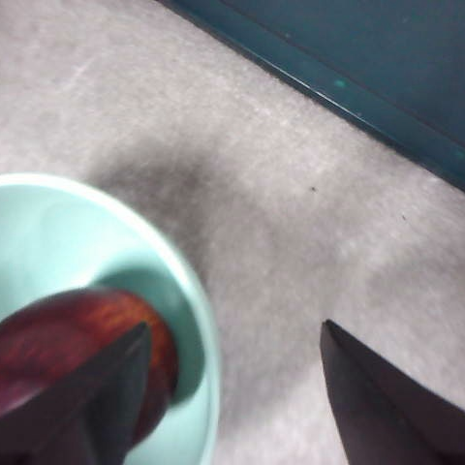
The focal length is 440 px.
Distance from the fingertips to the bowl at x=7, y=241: 9.7 centimeters.
